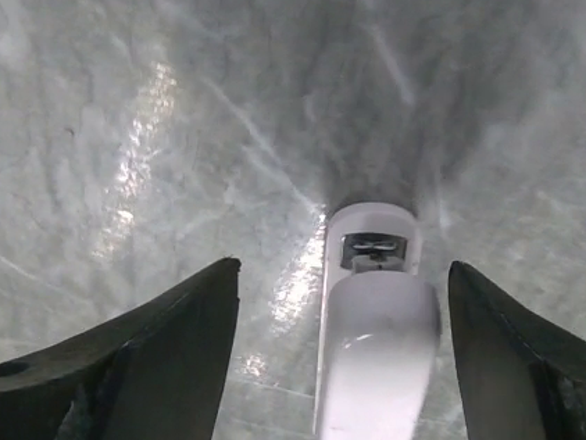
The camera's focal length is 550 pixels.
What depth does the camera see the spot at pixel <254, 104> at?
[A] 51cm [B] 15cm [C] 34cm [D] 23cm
[B]
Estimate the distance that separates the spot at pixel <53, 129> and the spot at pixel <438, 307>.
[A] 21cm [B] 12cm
[B]
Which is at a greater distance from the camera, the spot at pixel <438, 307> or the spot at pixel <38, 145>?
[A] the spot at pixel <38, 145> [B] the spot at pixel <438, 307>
[A]
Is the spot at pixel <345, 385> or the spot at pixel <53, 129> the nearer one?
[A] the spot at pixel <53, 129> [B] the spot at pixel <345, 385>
[B]
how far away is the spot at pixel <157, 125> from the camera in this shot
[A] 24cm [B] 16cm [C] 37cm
[B]
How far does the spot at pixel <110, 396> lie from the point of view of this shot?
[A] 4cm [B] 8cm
[B]
